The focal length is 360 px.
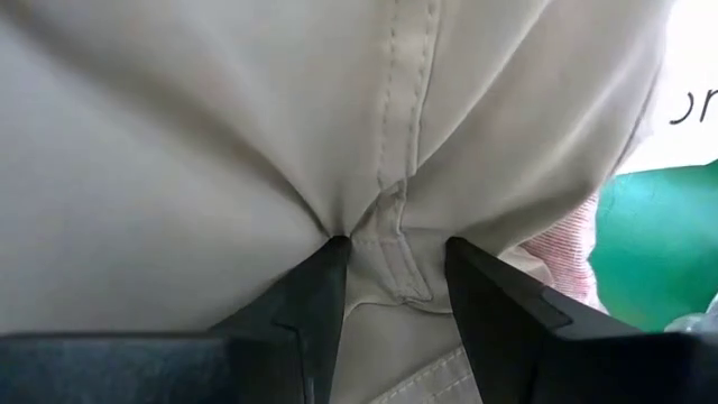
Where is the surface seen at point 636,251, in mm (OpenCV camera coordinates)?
(177, 32, 227)

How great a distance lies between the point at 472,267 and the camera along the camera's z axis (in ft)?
0.283

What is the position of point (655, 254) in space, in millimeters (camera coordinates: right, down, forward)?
(195, 34, 235)

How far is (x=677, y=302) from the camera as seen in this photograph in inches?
10.57

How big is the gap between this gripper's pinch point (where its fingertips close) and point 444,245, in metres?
0.017

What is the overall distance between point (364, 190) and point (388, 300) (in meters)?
0.038

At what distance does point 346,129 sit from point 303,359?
0.064 meters

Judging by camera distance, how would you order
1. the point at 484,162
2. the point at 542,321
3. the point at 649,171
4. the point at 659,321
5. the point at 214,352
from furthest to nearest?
1. the point at 659,321
2. the point at 649,171
3. the point at 484,162
4. the point at 542,321
5. the point at 214,352

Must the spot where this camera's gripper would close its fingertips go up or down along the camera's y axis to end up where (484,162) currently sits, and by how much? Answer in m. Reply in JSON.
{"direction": "up", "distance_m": 0.030}

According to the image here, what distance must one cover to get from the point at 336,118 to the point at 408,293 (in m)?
0.059

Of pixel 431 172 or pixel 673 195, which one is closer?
pixel 431 172

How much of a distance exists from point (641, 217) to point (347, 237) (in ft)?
0.660

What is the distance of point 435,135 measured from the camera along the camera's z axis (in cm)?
10.2

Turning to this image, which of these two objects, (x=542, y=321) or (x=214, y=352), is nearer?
(x=214, y=352)

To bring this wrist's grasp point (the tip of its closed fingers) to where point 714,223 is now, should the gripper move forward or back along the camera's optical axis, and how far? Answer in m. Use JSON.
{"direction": "forward", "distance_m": 0.133}

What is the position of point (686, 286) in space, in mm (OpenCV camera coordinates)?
(242, 62, 264)

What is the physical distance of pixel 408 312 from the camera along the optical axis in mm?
120

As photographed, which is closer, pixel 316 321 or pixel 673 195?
pixel 316 321

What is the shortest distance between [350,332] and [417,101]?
0.249 ft

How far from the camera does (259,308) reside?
2.61 inches

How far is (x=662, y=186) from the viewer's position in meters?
0.209

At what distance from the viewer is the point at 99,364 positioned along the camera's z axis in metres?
0.034

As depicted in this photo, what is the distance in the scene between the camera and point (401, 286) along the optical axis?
114 mm

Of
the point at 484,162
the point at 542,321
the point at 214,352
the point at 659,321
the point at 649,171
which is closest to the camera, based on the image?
the point at 214,352

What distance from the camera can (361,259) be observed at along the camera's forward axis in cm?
11.3

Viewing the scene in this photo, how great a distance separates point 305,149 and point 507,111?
61 mm

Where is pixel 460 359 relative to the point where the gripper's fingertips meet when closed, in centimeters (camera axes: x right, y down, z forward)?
(2.4, 3.4, 1.0)
